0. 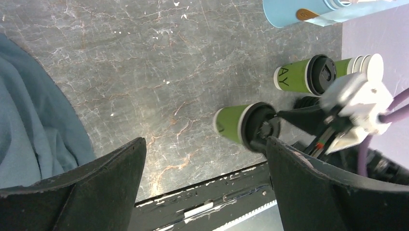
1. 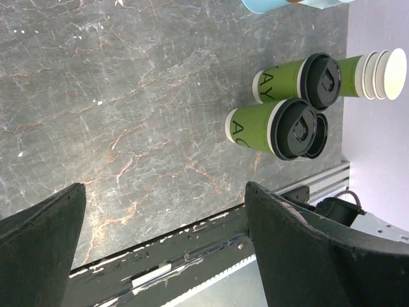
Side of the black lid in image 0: right.
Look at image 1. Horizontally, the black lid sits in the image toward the right.
